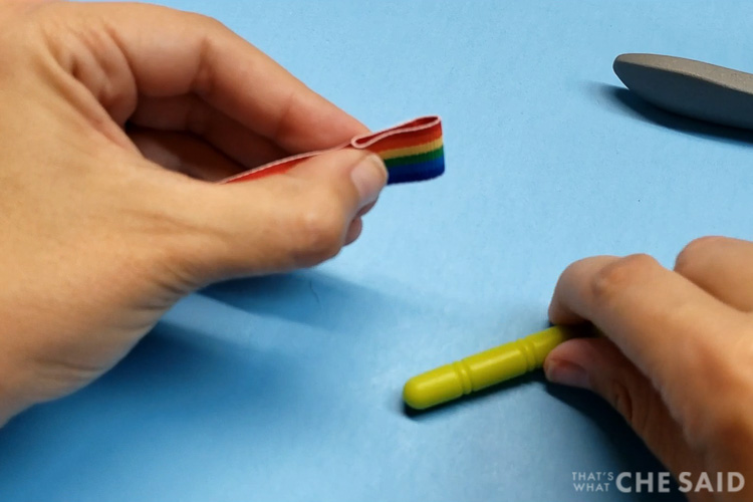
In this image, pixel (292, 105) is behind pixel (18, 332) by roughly 2.1 inches.
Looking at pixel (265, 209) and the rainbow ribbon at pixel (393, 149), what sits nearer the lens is pixel (265, 209).
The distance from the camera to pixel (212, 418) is 10.6 inches.
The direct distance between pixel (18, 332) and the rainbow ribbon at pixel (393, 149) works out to 4.1 inches.
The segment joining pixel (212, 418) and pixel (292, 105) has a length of 3.5 inches.
